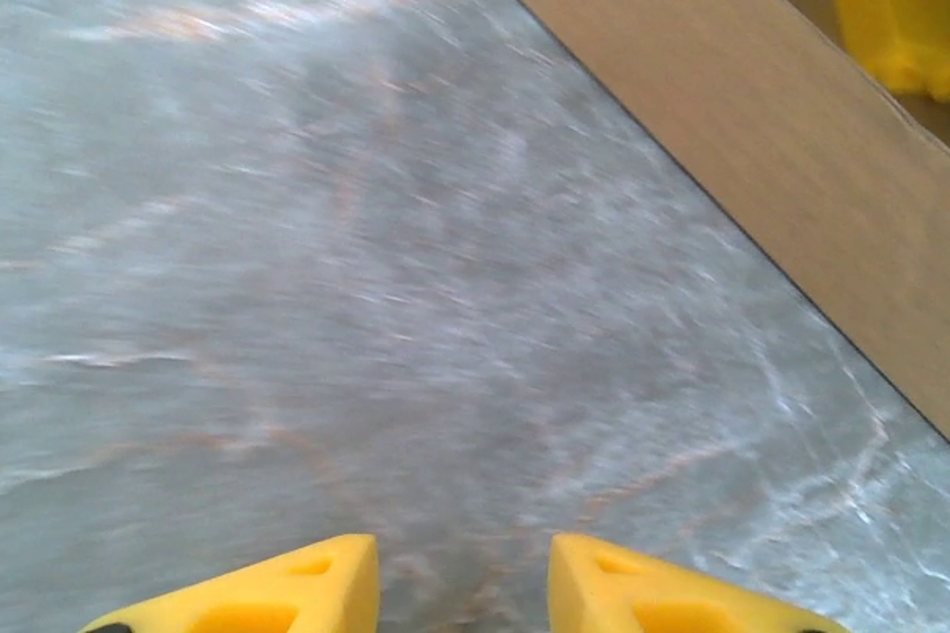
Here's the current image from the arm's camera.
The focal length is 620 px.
The yellow block at column 900, row 5 is located 0.196 metres from the end effector's fingertips.
